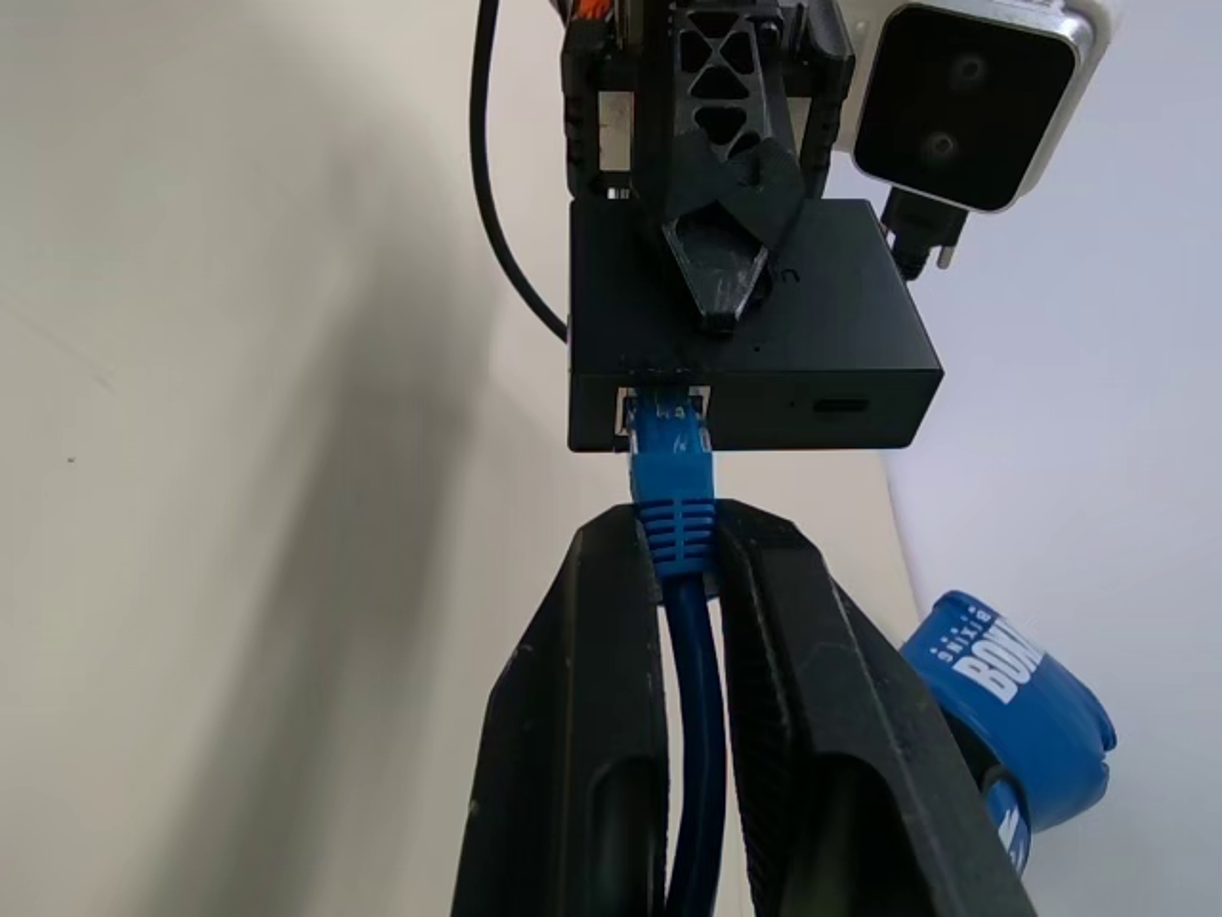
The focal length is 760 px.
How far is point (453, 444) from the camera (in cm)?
26.2
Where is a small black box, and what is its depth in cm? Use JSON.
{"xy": [825, 367], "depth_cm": 10.6}
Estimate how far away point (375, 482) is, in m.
0.224
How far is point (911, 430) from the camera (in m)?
0.123
